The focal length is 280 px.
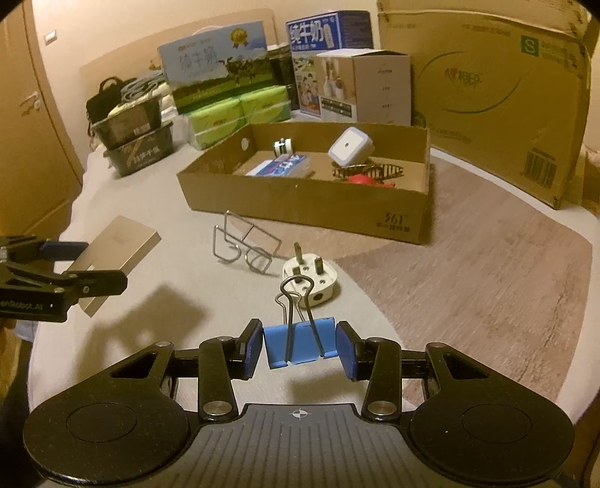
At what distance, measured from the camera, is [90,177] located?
0.724 m

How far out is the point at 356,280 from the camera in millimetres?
271

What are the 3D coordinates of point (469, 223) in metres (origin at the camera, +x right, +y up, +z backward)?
(0.215, 0.046, -0.305)

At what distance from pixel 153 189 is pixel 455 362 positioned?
22.77 inches

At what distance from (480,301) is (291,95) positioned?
2.402ft

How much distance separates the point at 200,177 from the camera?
0.350m

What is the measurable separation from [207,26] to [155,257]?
1.714m

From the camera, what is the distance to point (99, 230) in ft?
1.420

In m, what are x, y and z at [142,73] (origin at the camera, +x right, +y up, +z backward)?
(-0.930, 1.105, -1.195)

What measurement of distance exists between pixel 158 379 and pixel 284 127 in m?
0.498

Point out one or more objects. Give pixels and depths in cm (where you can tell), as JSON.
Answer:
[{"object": "panel", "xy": [124, 244], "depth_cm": 19.8}, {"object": "wire stand", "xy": [248, 244]}, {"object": "box", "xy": [300, 203], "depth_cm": 31.6}, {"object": "white plug", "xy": [327, 274], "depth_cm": 25.7}, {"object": "blue binder clip", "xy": [279, 347], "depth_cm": 13.4}]

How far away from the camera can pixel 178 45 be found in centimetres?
47.3

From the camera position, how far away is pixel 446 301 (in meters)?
0.234

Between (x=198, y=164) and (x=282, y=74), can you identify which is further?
(x=282, y=74)

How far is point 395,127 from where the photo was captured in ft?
1.301

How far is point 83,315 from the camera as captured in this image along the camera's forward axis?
28.3 centimetres

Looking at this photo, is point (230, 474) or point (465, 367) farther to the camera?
point (465, 367)

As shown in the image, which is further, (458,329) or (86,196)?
(86,196)
